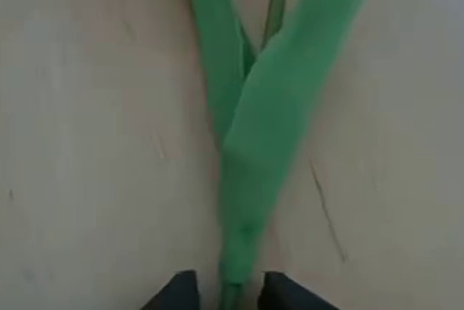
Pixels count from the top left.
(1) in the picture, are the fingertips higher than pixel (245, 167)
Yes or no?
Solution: No.
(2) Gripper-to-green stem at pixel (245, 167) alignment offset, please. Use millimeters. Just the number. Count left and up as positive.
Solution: [-2, 27]
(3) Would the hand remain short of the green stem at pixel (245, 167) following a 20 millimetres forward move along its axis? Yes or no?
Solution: No.
